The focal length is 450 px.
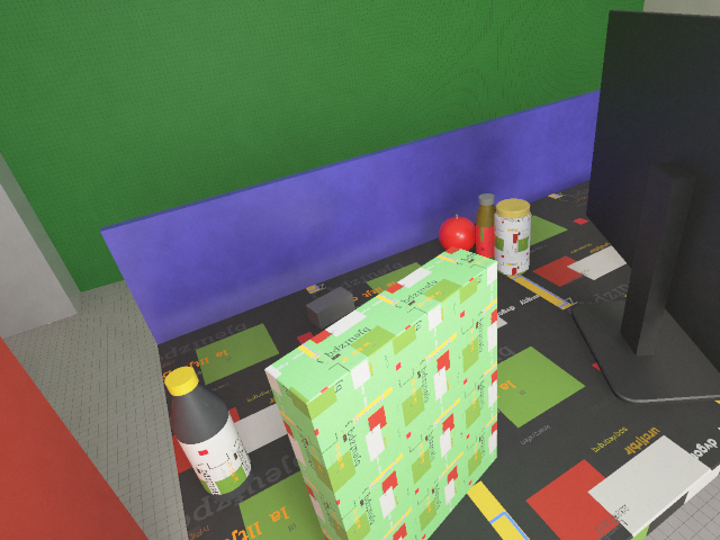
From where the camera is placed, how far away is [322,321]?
814 millimetres

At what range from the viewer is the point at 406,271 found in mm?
942

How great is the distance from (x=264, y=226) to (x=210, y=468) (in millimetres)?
516

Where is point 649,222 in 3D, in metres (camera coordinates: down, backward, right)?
(-0.061, -0.551, 0.372)

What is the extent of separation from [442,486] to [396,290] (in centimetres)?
22.7

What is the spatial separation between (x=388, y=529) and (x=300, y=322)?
0.479 m

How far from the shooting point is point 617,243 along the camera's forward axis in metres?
0.713

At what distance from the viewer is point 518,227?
0.806 m

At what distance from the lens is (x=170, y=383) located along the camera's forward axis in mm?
485

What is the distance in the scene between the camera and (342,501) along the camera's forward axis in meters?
0.347

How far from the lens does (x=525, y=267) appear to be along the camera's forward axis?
856 millimetres

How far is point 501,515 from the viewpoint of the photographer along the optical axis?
0.480 meters

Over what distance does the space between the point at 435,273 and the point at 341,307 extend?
45.3 cm

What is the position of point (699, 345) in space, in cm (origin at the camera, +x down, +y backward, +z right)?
(9.1, -51.1, 40.7)

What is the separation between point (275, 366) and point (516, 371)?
44.7 cm

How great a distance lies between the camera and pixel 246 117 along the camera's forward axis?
2.757 metres

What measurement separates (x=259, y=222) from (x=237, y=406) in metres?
0.383

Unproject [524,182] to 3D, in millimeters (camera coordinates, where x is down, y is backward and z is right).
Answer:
(-239, -1202, 452)
